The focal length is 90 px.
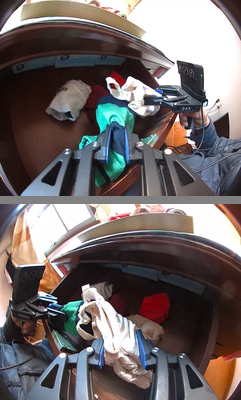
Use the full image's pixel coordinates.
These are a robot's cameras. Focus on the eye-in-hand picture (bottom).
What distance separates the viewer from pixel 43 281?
134.2 centimetres

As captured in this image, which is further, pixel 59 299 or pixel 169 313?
pixel 59 299

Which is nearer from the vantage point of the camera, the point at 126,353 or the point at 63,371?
the point at 63,371

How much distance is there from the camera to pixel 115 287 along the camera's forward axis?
0.271 m

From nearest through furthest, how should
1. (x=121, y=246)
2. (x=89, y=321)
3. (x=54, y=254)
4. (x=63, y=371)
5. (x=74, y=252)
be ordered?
(x=63, y=371) < (x=121, y=246) < (x=89, y=321) < (x=74, y=252) < (x=54, y=254)

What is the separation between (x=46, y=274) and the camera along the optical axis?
131.9cm

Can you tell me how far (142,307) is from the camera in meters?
0.178

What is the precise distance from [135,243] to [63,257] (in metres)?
0.283

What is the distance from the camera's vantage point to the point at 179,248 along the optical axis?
64 millimetres

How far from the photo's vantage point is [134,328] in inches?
4.54

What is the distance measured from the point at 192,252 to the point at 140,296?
17.1cm

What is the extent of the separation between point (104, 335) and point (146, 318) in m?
0.092

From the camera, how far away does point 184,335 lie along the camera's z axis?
14.9 cm

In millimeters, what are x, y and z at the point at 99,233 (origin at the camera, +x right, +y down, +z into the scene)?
(-46, -158, 144)

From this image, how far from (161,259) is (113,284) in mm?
206

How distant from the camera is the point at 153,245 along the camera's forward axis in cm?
8.0

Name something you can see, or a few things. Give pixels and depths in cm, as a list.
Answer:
- green underwear (70, 314): 15.6 cm

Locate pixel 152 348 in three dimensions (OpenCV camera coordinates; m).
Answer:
(0.028, 0.037, 0.078)
